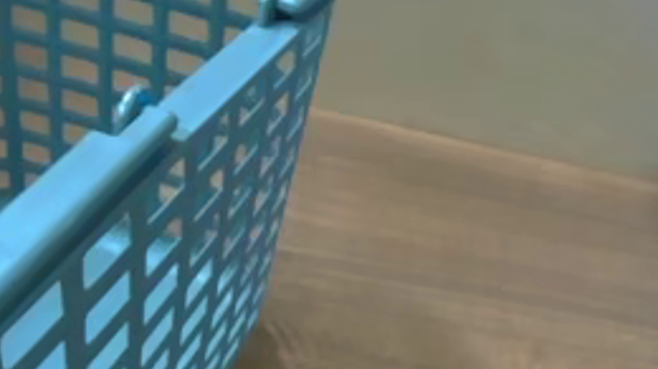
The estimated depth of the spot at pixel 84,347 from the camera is 251 mm.
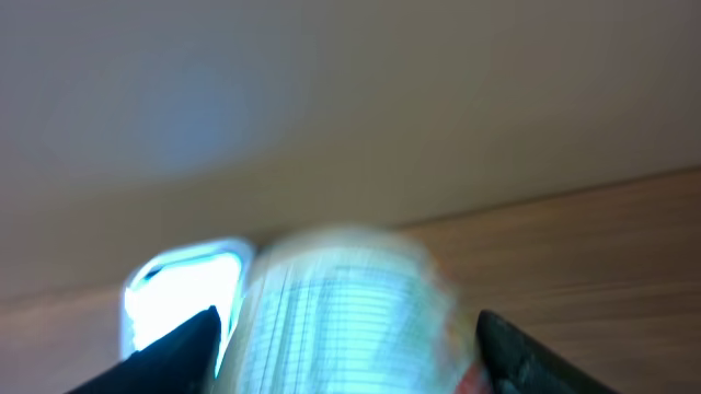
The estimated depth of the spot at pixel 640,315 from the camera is 270 mm.
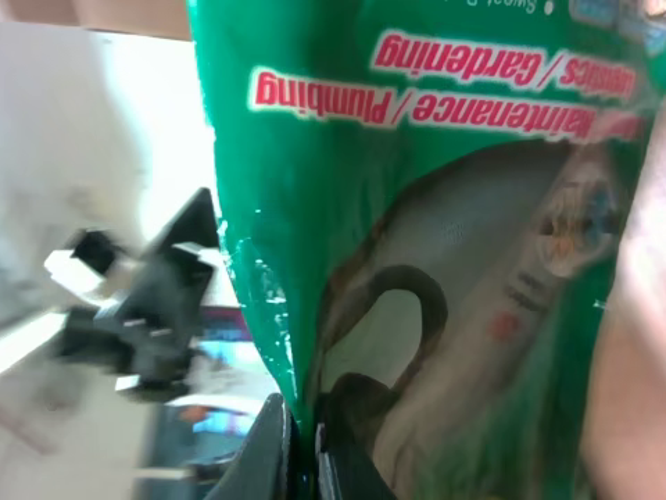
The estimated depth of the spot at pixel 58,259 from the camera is 364 mm.
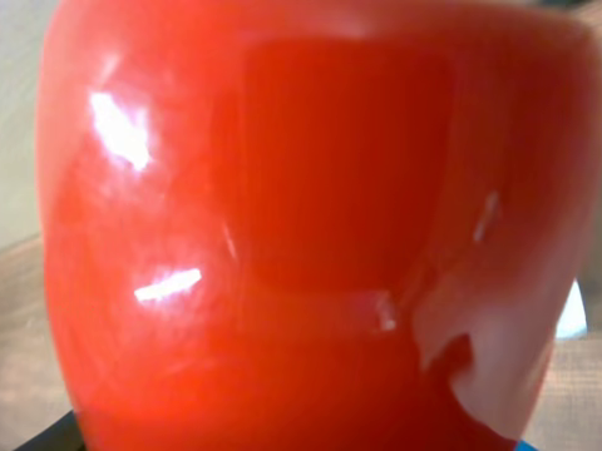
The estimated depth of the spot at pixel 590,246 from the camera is 179 mm.
